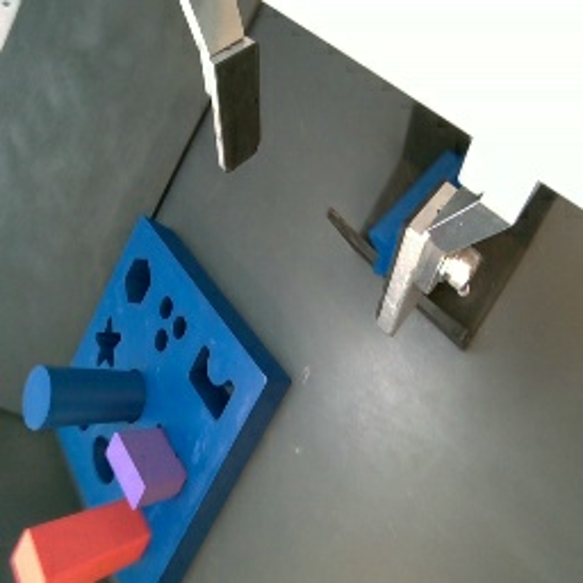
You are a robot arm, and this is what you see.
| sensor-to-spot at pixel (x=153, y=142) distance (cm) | 45 |
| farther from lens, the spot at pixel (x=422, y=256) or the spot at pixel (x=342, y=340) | spot at pixel (x=342, y=340) |
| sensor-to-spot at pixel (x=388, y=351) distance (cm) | 32 |
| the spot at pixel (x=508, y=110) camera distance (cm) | 6 |
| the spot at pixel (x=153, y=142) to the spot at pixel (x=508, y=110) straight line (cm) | 46 |
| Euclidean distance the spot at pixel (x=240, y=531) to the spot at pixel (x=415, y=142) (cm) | 33 |
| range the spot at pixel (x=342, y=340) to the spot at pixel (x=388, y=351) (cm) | 4 |
